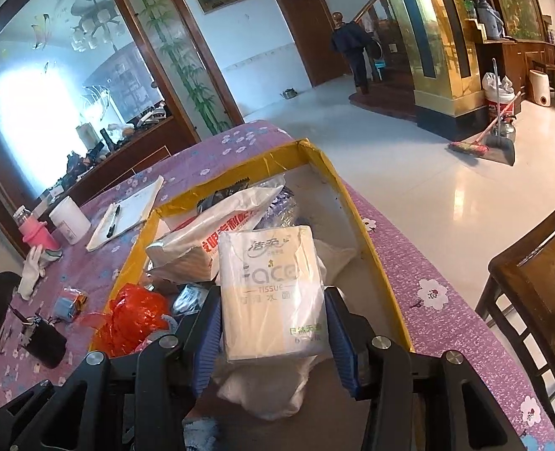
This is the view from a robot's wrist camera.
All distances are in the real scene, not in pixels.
Q1. How far are the point at x=369, y=49 and the point at x=166, y=68 from each other?
A1. Around 2532 mm.

Q2. How far is the point at x=207, y=71 from where the picture was taken?
A2. Around 1128 mm.

Q3. depth of the point at x=166, y=68
A3. The camera is 1060 mm from the point at x=166, y=68.

Q4. What distance is the point at x=369, y=49 from the camera at?
A4. I'd say 2426 mm.

Q5. Out of the point at x=341, y=21 and the point at x=183, y=78, which one is the farther away?
A5. The farther one is the point at x=341, y=21.

Q6. From where this photo was taken, how far away is the point at x=388, y=39?
A6. That's 2461 mm.

